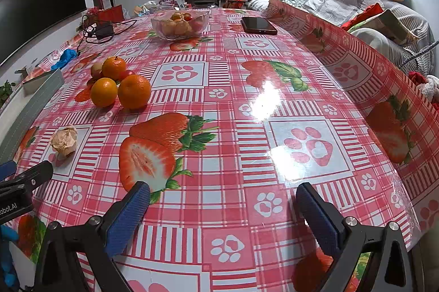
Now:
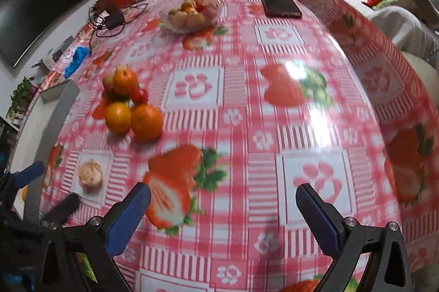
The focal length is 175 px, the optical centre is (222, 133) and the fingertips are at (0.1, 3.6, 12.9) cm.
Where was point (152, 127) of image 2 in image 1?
[140, 94]
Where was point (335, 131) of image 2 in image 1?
[315, 106]
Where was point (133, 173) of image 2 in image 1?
[111, 140]
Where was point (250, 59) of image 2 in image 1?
[232, 57]
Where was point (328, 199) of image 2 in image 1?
[322, 157]
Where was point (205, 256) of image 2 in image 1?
[194, 227]
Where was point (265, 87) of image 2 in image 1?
[247, 75]
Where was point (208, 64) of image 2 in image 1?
[193, 59]
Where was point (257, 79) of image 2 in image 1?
[239, 70]
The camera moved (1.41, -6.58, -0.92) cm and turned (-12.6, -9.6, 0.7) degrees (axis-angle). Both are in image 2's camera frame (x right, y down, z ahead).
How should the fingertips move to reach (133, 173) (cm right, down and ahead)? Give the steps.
In image 1: (111, 140)
Lens distortion: large, but it mostly cancels out here
With the camera's turn undone = (111, 140) rotated by (12.6, 9.6, -0.7) degrees = (147, 103)
Parallax in y = 103 - 173 = -70 px
Pixels from centre = 103 - 133 = -30 px
Depth = (focal length * move down - pixels from centre * move ahead) / parallax = (175 * (-6.58) - (-30) * (-0.92)) / (-70) = (-1151.5 - 27.6) / (-70) = -1179.1 / (-70) = 16.8 cm
Right of the camera ≈ -9.5 cm
Down from the camera ≈ 4.3 cm
Offset = (right, down, depth) - fingertips = (-9.5, 4.3, 16.8) - (0.1, 3.6, 12.9) = (-9.6, 0.7, 3.9) cm
Between the fingers? no
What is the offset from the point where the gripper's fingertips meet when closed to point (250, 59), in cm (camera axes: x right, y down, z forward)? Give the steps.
In image 1: (232, 57)
Lens distortion: small
With the camera's turn undone = (232, 57) rotated by (12.6, 9.6, -0.7) degrees = (264, 2)
Parallax in y = 2 - 59 = -57 px
Pixels from centre = 2 - 133 = -131 px
Depth = (focal length * move down - pixels from centre * move ahead) / parallax = (175 * (-6.58) - (-131) * (-0.92)) / (-57) = (-1151.5 - 120.52) / (-57) = -1272.02 / (-57) = 22.3 cm
Right of the camera ≈ 3.8 cm
Down from the camera ≈ -10.2 cm
Offset = (right, down, depth) - fingertips = (3.8, -10.2, 22.3) - (0.1, 3.6, 12.9) = (3.7, -13.8, 9.4) cm
Between the fingers? no
